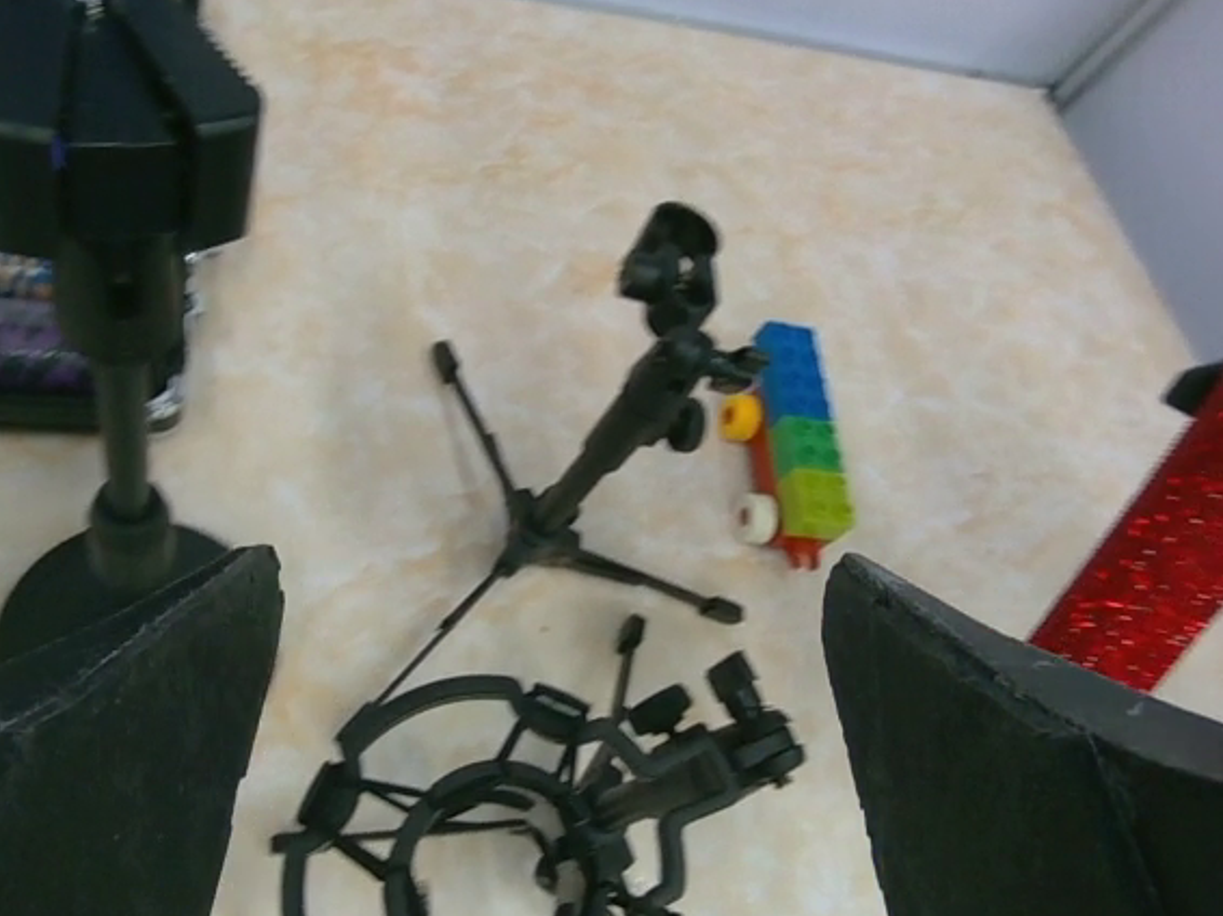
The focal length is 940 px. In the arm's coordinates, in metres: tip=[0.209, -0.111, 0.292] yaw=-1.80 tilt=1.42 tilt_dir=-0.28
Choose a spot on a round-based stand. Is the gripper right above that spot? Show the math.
Round-based stand: pixel (104, 132)
Going straight down, the gripper lands at: (315, 840)
Gap right in the picture: about -0.073 m
Gap up in the picture: about 0.041 m
Picture right, in the arm's axes = (cos(yaw), sin(yaw)) = (cos(-1.80), sin(-1.80)) = (-0.227, -0.974)
Picture up, in the arm's axes = (-sin(yaw), cos(yaw)) = (0.974, -0.227)
Move = gap right * picture right + gap up * picture up = -0.073 * (-0.227, -0.974) + 0.041 * (0.974, -0.227) = (0.057, 0.062) m
Goal = tip + move = (0.209, -0.111) + (0.057, 0.062) = (0.266, -0.049) m
Distance to move = sqrt(0.057^2 + 0.062^2) = 0.084 m
Lined up (within 0.02 m)? 0.084 >= 0.02, so no
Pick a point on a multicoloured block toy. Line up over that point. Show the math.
Multicoloured block toy: pixel (789, 448)
Going straight down, the gripper lands at: (315, 840)
Gap right in the picture: about 0.222 m
Gap up in the picture: about 0.203 m
Picture right, in the arm's axes = (cos(yaw), sin(yaw)) = (cos(-1.80), sin(-1.80)) = (-0.227, -0.974)
Picture up, in the arm's axes = (-sin(yaw), cos(yaw)) = (0.974, -0.227)
Move = gap right * picture right + gap up * picture up = 0.222 * (-0.227, -0.974) + 0.203 * (0.974, -0.227) = (0.147, -0.262) m
Goal = tip + move = (0.209, -0.111) + (0.147, -0.262) = (0.356, -0.373) m
Distance to move = sqrt(0.147^2 + (-0.262)^2) = 0.300 m
Lined up to begin with (within 0.02 m)? 0.300 >= 0.02, so no
